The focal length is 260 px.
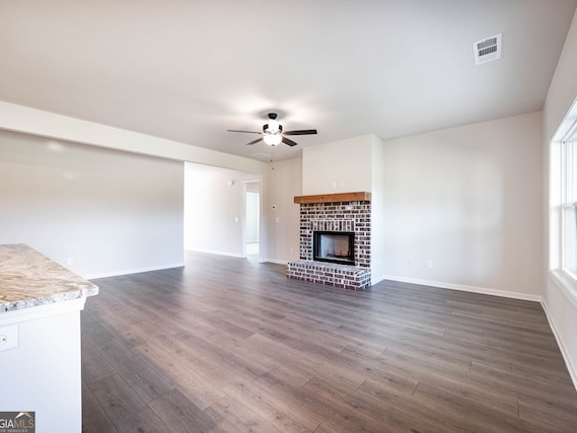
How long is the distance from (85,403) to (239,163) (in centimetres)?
543

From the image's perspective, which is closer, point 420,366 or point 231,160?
point 420,366

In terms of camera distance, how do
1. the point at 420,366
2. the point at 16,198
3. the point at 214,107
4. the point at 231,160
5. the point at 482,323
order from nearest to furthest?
the point at 420,366 → the point at 482,323 → the point at 214,107 → the point at 16,198 → the point at 231,160

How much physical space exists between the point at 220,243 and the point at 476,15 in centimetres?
780

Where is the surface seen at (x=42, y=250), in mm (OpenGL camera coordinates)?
(-4156, -584, -4588)

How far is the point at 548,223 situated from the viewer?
3.06 m

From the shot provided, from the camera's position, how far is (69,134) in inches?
160

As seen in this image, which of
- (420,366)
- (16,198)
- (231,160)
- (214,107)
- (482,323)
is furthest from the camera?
(231,160)

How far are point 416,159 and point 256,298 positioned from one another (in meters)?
3.64

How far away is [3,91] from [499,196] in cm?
673

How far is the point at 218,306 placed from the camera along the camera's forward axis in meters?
3.57

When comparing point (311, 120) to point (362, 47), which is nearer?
point (362, 47)

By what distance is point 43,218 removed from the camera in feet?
15.2

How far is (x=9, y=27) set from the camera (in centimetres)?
218

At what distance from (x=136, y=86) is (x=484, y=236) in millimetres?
5184

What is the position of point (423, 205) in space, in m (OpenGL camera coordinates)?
(2.38, 0.19, -4.60)

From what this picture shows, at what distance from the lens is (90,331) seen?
2.84m

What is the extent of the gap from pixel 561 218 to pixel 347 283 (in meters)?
2.80

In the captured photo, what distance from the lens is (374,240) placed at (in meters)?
4.78

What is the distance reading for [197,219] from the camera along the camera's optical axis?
930cm

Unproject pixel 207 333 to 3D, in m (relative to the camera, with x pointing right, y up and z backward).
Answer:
(-0.84, -1.21, -2.77)

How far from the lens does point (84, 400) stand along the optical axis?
70.6 inches
